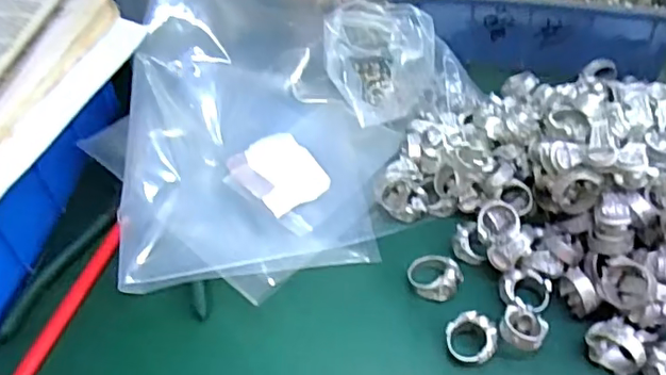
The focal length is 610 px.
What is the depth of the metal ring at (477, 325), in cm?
35.1
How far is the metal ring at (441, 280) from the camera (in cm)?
38.3
